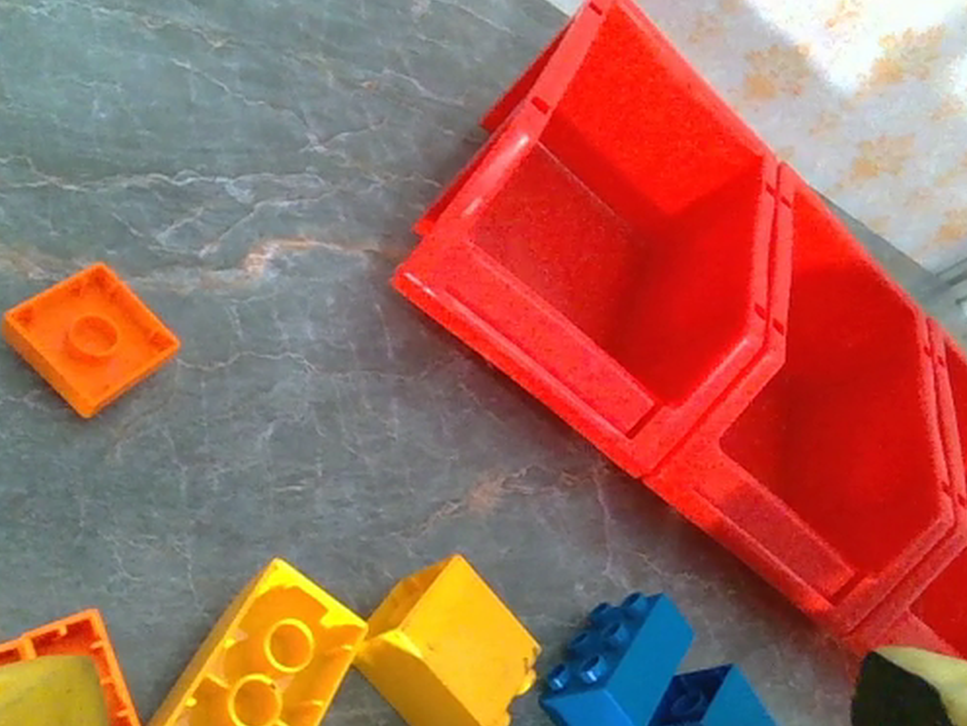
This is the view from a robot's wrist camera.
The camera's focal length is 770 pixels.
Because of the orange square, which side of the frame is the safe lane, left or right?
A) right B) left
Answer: A) right
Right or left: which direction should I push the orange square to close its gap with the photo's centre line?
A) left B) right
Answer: B) right
